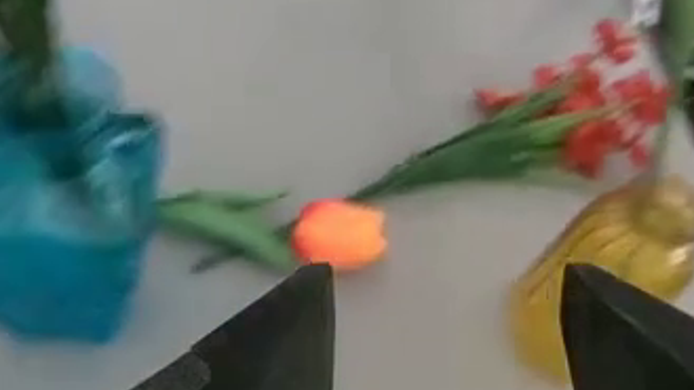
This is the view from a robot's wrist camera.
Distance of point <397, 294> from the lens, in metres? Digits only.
0.354
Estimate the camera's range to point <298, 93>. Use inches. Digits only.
17.0
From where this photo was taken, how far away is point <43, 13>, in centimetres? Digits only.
18.2
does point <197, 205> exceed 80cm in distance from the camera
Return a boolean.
false
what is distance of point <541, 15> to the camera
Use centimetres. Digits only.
55.2
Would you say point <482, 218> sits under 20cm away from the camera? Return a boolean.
false
